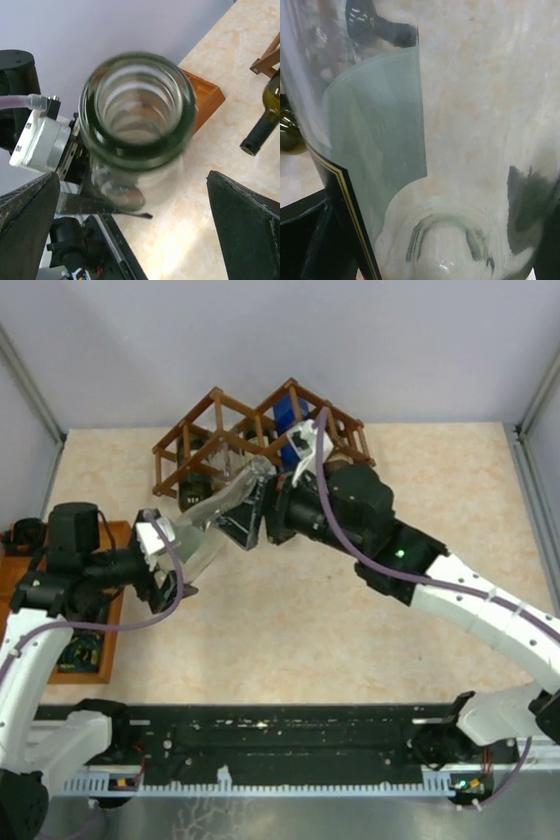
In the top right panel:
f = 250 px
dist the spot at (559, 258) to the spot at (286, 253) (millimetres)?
90 mm
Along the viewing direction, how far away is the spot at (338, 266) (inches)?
3.9 in
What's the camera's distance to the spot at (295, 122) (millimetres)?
316 mm
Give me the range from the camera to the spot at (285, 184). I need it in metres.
0.410 m
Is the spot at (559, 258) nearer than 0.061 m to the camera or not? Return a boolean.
false
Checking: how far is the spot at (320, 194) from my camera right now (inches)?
4.1 in
